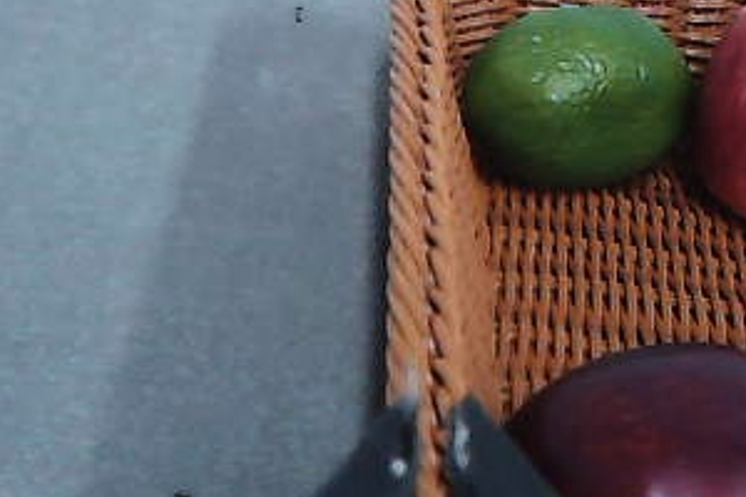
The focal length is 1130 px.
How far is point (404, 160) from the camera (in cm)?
27.1
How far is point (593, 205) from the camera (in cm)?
36.6
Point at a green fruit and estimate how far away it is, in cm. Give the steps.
Position in the image: (575, 93)
Edge pixels: (576, 8), (576, 185)
Span in the image = 185 - 8 = 177 px
Real span ≈ 5.5 cm
Depth = focal length · real span / span in the image = 1130 · 5.5 / 177 = 35.1 cm
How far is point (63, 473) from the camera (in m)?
0.254
